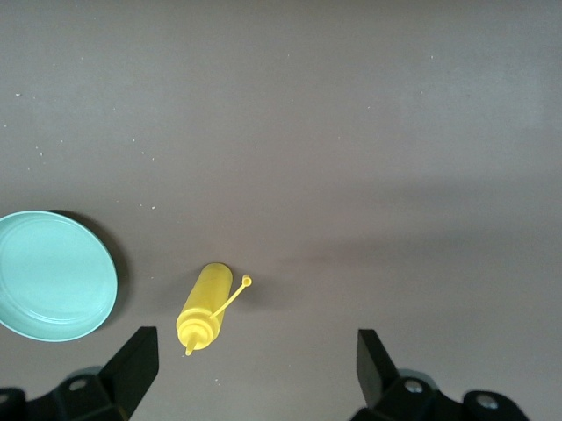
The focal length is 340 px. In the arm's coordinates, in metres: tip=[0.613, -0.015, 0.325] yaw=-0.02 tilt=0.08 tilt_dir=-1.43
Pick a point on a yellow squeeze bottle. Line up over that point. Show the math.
Yellow squeeze bottle: pixel (199, 320)
Going straight down, the gripper lands at: (270, 209)
Offset right in the picture ≈ -0.076 m
Offset up in the picture ≈ -0.094 m
Picture right, in the arm's axes = (cos(yaw), sin(yaw)) = (cos(-0.02), sin(-0.02)) = (1.000, -0.020)
Picture up, in the arm's axes = (-sin(yaw), cos(yaw)) = (0.020, 1.000)
Move = offset right × picture right + offset up × picture up = -0.076 × (1.000, -0.020) + (-0.094) × (0.020, 1.000) = (-0.078, -0.092) m
Target = tip + move = (0.613, -0.015) + (-0.078, -0.092) = (0.535, -0.107) m
Distance to move = √((-0.078)² + (-0.092)²) = 0.121 m
Lined up before moving (within 0.02 m)? 0.121 ≥ 0.02, so no
